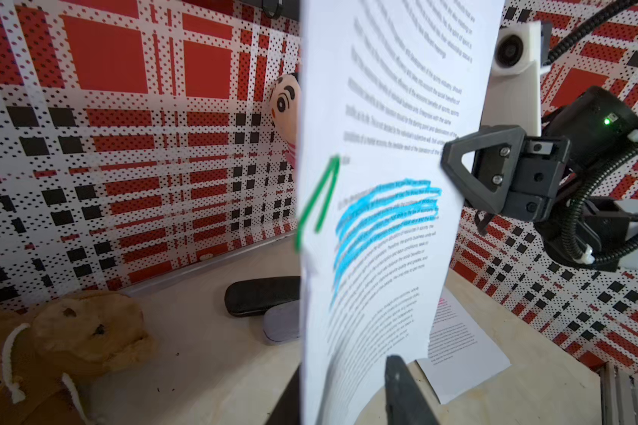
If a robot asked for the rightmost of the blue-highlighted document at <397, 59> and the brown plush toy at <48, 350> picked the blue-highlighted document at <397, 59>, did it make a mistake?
No.
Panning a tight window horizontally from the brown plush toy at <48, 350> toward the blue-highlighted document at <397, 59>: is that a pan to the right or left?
Right.
